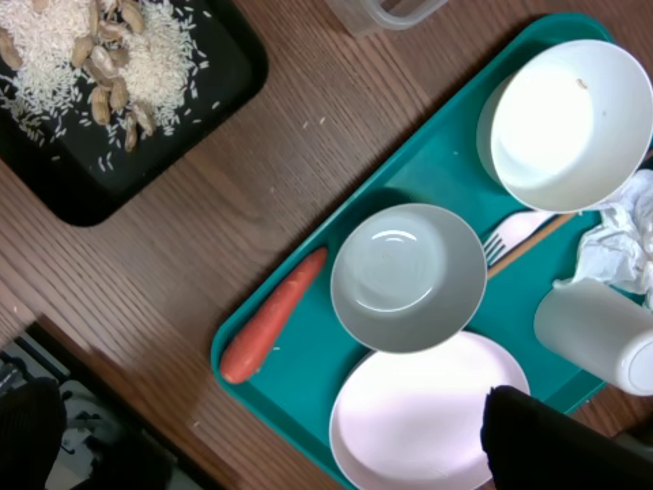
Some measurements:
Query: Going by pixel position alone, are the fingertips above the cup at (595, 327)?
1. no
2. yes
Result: 1
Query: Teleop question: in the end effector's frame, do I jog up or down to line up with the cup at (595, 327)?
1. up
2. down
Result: 2
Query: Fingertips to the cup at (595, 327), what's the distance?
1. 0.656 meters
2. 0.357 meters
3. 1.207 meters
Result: 2
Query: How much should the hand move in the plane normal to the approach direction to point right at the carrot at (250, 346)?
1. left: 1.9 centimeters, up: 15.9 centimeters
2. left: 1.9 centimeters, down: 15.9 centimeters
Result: 2
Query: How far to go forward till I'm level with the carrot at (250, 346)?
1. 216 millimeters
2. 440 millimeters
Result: 1
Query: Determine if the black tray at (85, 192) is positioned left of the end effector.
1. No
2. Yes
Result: 2
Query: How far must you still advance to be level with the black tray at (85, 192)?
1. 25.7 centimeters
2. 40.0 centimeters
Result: 1
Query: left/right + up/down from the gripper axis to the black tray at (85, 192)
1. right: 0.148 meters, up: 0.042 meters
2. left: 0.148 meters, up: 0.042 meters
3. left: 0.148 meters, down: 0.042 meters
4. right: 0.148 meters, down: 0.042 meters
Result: 3
